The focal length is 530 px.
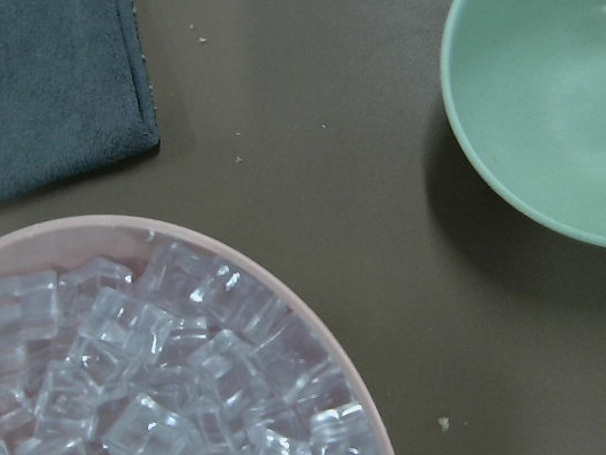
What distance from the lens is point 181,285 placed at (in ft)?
0.651

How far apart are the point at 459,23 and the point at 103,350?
188 millimetres

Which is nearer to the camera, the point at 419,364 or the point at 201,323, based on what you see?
the point at 201,323

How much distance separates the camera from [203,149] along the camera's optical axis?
275 millimetres

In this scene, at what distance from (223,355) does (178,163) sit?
118 mm

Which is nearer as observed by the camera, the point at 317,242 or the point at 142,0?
the point at 317,242

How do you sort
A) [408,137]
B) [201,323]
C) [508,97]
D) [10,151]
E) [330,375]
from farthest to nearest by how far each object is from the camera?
[10,151] > [408,137] > [508,97] > [201,323] > [330,375]

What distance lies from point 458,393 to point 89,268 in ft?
0.554

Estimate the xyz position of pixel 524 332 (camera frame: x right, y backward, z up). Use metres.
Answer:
(0.100, -0.238, -0.047)

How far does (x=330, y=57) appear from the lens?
0.869 ft

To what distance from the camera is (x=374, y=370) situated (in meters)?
0.250

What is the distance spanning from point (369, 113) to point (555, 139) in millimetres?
85

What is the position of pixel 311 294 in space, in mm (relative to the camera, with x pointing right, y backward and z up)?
(4, -258, -33)

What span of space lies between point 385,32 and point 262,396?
0.181 metres

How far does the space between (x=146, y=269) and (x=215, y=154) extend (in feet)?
0.297

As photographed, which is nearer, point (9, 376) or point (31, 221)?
point (9, 376)

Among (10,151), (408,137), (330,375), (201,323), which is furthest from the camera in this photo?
(10,151)

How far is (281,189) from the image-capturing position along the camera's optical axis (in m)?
0.265

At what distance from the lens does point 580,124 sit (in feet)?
0.759

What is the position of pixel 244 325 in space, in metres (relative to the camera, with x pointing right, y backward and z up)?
(-0.021, -0.194, -0.036)

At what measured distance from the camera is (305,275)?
0.852 ft

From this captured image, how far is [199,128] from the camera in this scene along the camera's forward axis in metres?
0.276

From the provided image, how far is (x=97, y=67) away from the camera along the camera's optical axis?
0.276 m
